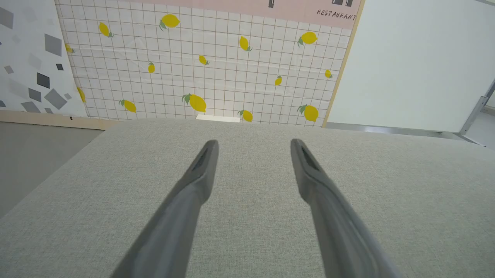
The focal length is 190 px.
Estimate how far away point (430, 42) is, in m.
0.992
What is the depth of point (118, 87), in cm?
89.8
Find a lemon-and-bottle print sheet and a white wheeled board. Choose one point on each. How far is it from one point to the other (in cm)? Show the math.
Lemon-and-bottle print sheet: at (171, 61), depth ≈ 84.9 cm
White wheeled board: at (418, 75), depth ≈ 108.3 cm
Offset across the image ≈ 136.9 cm
Depth offset = 108.3 − 84.9 = 23.4 cm
Distance = √(offset across the image² + depth offset²) = √(136.9² + 23.4²) = 138.9 cm
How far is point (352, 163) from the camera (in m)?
0.348
